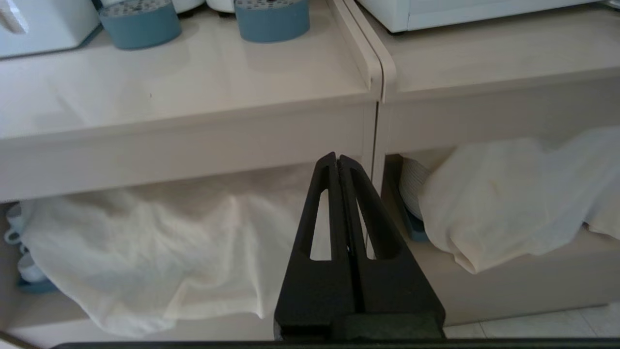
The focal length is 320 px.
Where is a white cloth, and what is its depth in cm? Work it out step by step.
Position in the image: (511, 193)
Endpoints: (422, 215), (600, 193)
Size in pixels = √((600 - 422)² + (215 - 193)²) = 179 px
Real size ≈ 38.7 cm
Depth = focal length · real size / size in pixels = 320 · 38.7 / 179 = 69.2 cm
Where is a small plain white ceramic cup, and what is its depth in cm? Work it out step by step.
Position in the image: (33, 275)
Endpoints: (20, 258), (37, 282)
Size in pixels = √((37 - 20)² + (282 - 258)²) = 29 px
Real size ≈ 6.8 cm
Depth = focal length · real size / size in pixels = 320 · 6.8 / 29 = 75.0 cm
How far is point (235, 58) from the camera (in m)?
0.456
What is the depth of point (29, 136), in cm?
35.8
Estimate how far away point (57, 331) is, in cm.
72.3
